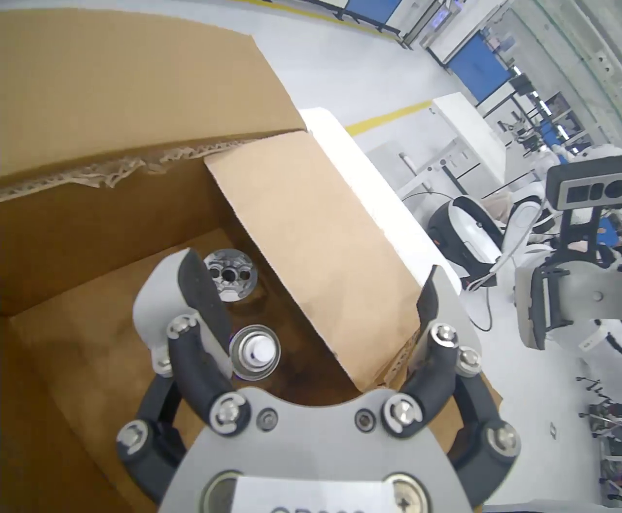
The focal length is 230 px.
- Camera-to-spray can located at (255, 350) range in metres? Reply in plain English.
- It's roughly 0.177 metres from the lens.
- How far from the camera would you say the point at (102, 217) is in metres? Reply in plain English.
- The depth is 0.169 metres.
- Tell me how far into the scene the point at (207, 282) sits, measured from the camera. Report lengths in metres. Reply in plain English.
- It's 0.104 metres away.
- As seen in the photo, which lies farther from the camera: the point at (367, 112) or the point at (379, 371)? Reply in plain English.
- My answer is the point at (367, 112).
